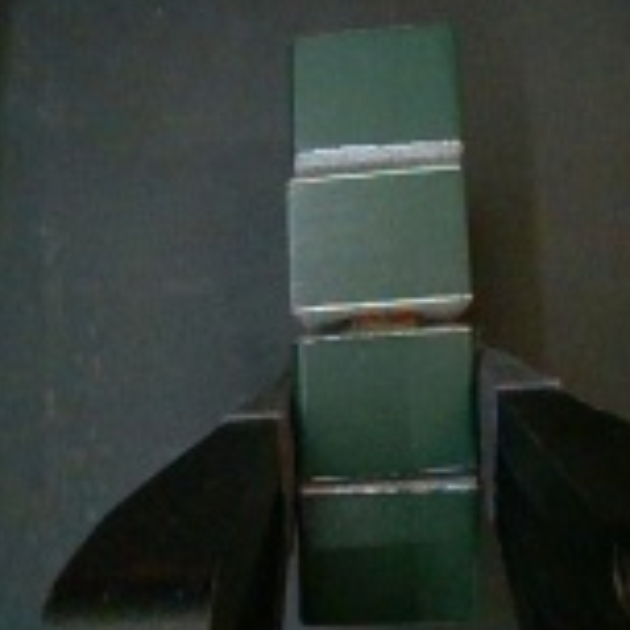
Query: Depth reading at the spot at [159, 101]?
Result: 220mm
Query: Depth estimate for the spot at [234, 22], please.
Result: 217mm
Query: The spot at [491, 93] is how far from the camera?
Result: 206mm
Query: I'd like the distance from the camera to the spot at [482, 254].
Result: 205mm
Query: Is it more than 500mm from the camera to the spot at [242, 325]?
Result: no
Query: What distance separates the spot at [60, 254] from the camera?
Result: 222mm
